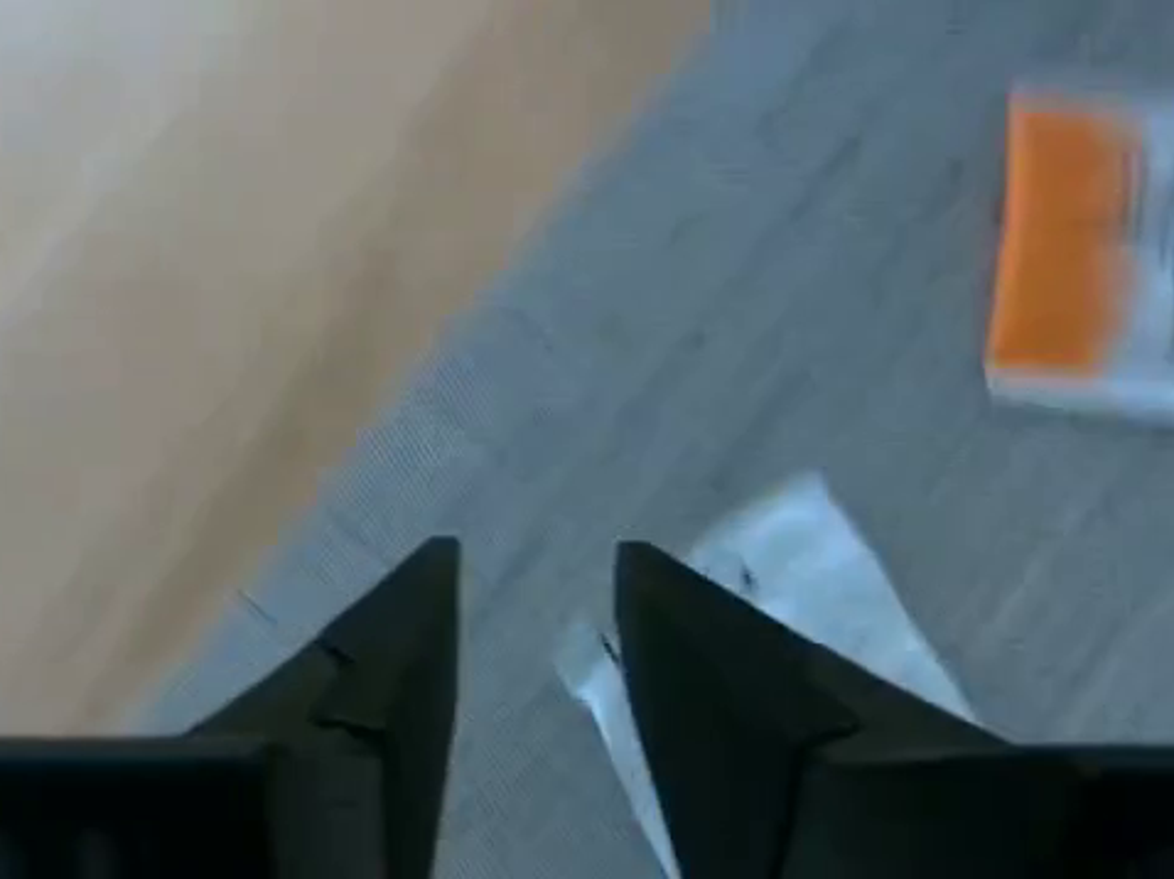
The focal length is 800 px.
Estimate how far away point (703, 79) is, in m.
0.17
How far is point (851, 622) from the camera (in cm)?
15.4
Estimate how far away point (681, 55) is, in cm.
17.3
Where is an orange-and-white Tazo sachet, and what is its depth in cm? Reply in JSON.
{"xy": [1126, 298], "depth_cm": 16.2}
